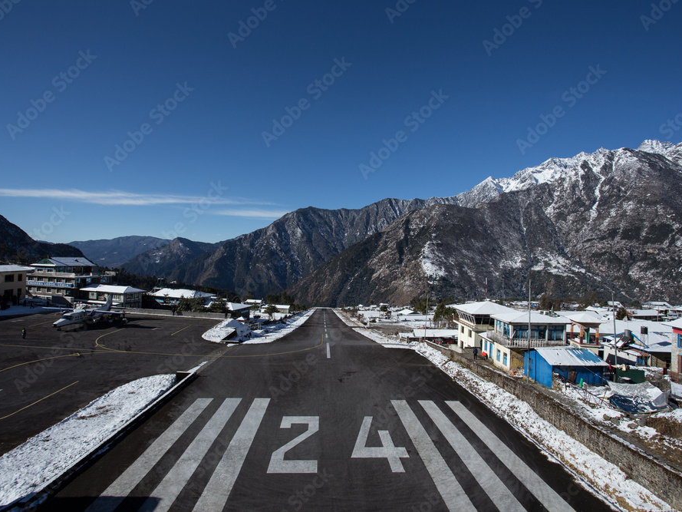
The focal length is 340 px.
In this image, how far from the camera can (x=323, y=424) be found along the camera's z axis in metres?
15.5

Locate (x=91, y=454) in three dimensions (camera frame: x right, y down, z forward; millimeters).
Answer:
(-8867, 7094, 12258)

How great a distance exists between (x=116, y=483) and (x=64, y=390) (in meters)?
12.7

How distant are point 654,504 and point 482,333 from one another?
85.6 feet

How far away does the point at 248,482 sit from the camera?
11190 millimetres

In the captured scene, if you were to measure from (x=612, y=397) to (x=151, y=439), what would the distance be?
69.9ft

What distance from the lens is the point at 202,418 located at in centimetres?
1579

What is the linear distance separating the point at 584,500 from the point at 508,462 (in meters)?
2.49

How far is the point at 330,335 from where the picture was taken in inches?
1837

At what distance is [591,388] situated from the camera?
65.7 ft

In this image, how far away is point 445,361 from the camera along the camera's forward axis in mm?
26951

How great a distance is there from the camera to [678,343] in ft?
91.9

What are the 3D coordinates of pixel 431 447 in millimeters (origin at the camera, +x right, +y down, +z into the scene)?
(3665, 7734, 13435)

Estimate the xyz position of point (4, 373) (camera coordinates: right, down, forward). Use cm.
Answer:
(-2214, 780, 2284)

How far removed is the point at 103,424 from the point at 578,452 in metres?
20.0

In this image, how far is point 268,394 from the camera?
768 inches

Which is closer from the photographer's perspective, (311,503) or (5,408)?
(311,503)

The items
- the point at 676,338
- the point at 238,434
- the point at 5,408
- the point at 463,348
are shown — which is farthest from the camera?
the point at 463,348

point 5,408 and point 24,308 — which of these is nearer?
point 5,408

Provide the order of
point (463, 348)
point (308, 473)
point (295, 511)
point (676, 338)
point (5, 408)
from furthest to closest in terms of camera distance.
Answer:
point (463, 348) > point (676, 338) > point (5, 408) > point (308, 473) > point (295, 511)

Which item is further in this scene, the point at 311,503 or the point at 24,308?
the point at 24,308

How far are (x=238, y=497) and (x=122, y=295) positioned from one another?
82412mm

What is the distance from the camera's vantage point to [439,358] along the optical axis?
28.4 metres
